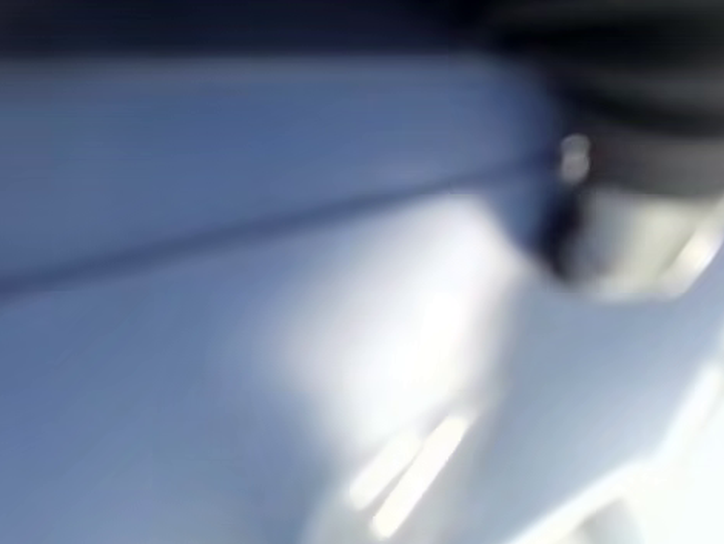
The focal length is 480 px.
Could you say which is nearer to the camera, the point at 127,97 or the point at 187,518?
the point at 127,97

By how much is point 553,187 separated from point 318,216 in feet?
0.16

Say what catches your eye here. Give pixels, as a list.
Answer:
- blue folder (167, 359)

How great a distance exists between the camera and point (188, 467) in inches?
3.21

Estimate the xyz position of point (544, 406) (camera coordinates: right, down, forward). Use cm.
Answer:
(5.0, 3.7, 13.0)

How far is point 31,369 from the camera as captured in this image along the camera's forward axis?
6.1 cm

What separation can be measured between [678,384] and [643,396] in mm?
21

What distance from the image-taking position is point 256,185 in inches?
2.58

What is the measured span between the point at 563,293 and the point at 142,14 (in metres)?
0.10

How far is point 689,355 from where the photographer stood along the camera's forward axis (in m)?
0.16

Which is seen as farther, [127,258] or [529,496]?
[529,496]

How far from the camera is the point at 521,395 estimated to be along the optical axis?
0.12 metres

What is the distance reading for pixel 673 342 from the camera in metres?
0.15

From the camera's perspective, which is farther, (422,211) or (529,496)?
(529,496)

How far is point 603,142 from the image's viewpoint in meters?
0.09

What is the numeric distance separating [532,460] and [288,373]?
9.4cm

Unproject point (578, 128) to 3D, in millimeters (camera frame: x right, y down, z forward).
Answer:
(39, -25, 88)

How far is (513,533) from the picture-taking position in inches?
6.12
